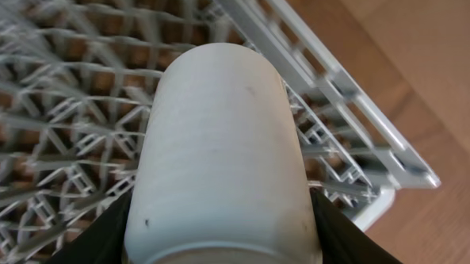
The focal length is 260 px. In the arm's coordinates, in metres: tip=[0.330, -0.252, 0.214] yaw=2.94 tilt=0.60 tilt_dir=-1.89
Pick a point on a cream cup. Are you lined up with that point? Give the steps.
Cream cup: pixel (220, 137)
Going straight down, the gripper lands at: (213, 214)
Error right in the image ≈ 0.001 m
Error up in the image ≈ 0.027 m
Image right, in the arm's axes = (cos(yaw), sin(yaw)) = (cos(2.94), sin(2.94)) = (-0.980, 0.200)
Image up, in the arm's axes = (-sin(yaw), cos(yaw)) = (-0.200, -0.980)
Move = error right × image right + error up × image up = 0.001 × (-0.980, 0.200) + 0.027 × (-0.200, -0.980) = (-0.006, -0.026) m
Target = tip + move = (0.330, -0.252) + (-0.006, -0.026) = (0.324, -0.278) m
Distance to move = √((-0.006)² + (-0.026)²) = 0.027 m
Lined up (within 0.02 m)? 0.027 ≥ 0.02, so no
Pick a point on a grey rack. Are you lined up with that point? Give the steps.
Grey rack: pixel (42, 137)
Going straight down, the gripper lands at: (213, 214)
Error right in the image ≈ -0.187 m
Error up in the image ≈ 0.049 m
Image right, in the arm's axes = (cos(yaw), sin(yaw)) = (cos(2.94), sin(2.94)) = (-0.980, 0.200)
Image up, in the arm's axes = (-sin(yaw), cos(yaw)) = (-0.200, -0.980)
Move = error right × image right + error up × image up = -0.187 × (-0.980, 0.200) + 0.049 × (-0.200, -0.980) = (0.173, -0.085) m
Target = tip + move = (0.330, -0.252) + (0.173, -0.085) = (0.503, -0.337) m
Distance to move = √(0.173² + (-0.085)²) = 0.193 m
Lined up (within 0.02 m)? 0.193 ≥ 0.02, so no
